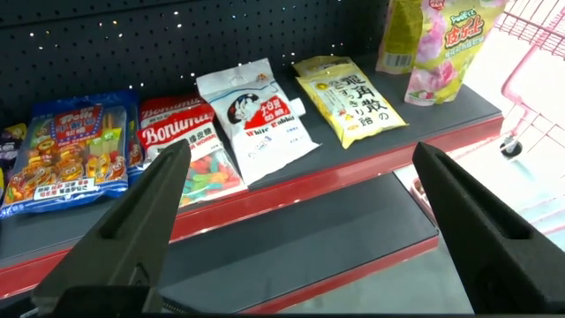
1. Relative position in the image: is the yellow packet at (356, 109) right or left of the white packet at (240, 89)?
right
2. Is the width of the white packet at (240, 89) shorter than 0.072m? Return a boolean.
false
